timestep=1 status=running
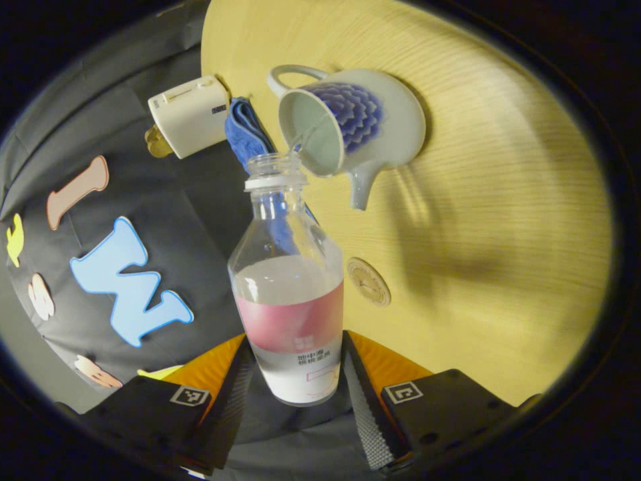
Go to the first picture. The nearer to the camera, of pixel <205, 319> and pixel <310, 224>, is pixel <310, 224>.
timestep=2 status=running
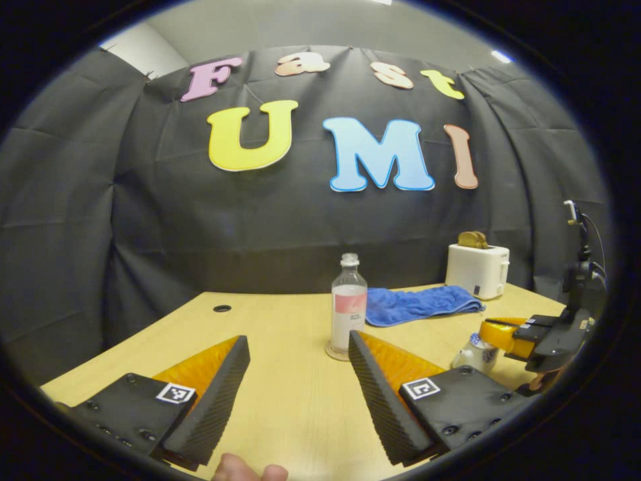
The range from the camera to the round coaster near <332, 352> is 14 in.
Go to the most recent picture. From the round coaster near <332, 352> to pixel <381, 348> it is 12 in.
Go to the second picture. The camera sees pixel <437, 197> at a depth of 27 in.
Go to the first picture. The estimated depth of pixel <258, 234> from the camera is 4 in.
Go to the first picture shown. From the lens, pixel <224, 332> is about 21 in away.
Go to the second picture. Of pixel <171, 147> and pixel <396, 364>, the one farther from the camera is pixel <171, 147>.
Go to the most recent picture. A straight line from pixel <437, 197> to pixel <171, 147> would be 40 in long.
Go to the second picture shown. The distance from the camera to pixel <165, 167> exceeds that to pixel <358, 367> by 20 in.
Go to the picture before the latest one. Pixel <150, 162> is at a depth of 17 in.
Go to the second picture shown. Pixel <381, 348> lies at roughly 4 in from the camera.
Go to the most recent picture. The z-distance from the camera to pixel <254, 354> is 14 in.
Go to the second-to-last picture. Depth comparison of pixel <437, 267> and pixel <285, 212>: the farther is pixel <437, 267>.
